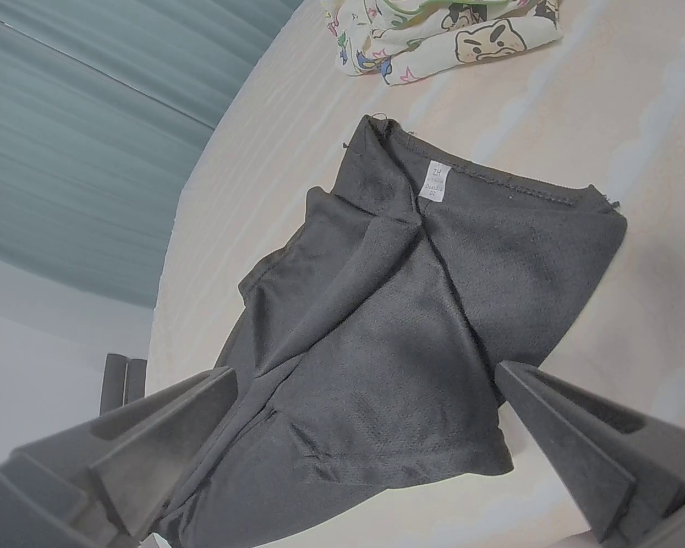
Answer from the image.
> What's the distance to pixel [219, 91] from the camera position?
49.8 in
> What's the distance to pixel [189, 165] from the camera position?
59.5 in
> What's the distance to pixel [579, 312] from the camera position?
3.6 in
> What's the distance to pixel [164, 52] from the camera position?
40.3 in
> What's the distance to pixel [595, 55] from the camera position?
3.7 in
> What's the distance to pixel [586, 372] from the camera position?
3.4 in
